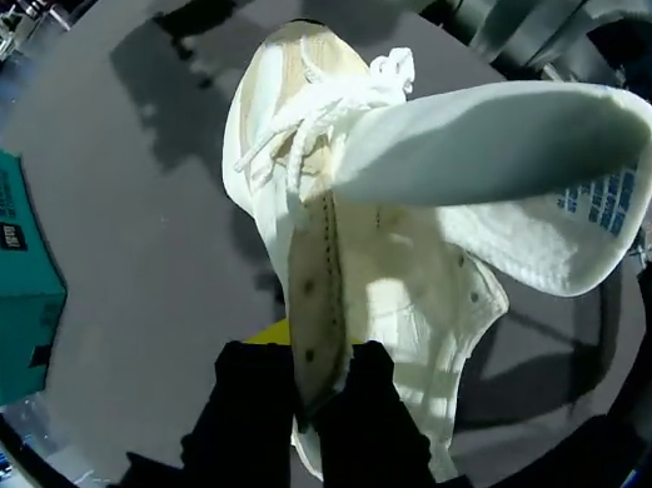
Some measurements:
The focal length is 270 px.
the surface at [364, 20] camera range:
0.246 m.
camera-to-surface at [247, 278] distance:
0.234 m.
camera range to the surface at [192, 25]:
0.244 m.
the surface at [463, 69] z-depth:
0.245 m.
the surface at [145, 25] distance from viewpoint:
0.244 m.
